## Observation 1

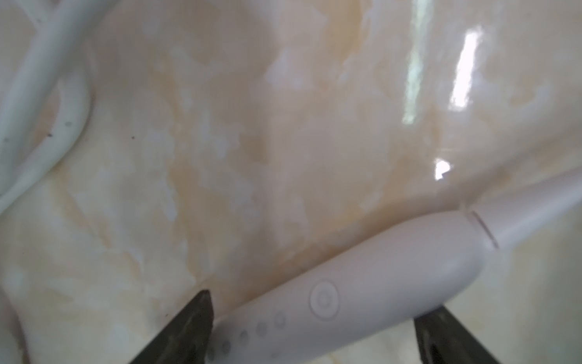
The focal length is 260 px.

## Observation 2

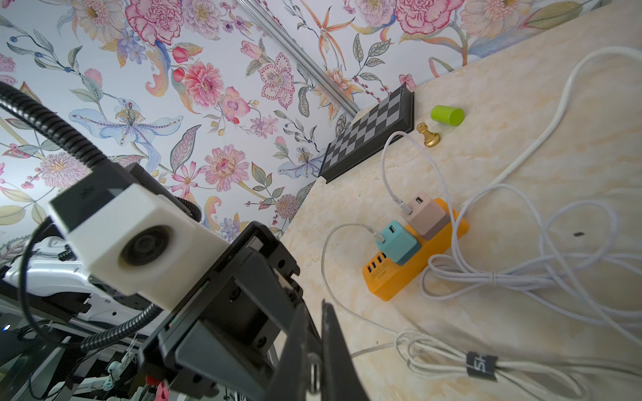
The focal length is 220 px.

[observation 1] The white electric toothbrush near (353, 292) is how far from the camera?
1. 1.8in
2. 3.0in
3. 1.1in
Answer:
2.
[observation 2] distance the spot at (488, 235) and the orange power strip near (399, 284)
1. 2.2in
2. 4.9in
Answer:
2.
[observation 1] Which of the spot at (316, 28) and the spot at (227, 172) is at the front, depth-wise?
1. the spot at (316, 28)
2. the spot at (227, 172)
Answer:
1.
